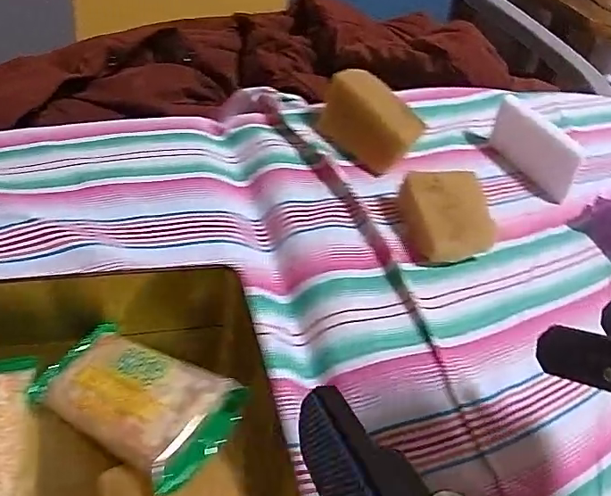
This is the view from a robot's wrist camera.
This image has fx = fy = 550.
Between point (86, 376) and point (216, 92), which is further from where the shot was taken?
point (216, 92)
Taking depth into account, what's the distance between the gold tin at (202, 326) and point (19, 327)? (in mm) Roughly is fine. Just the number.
102
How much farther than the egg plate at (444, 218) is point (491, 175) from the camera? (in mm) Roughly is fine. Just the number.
not in this picture
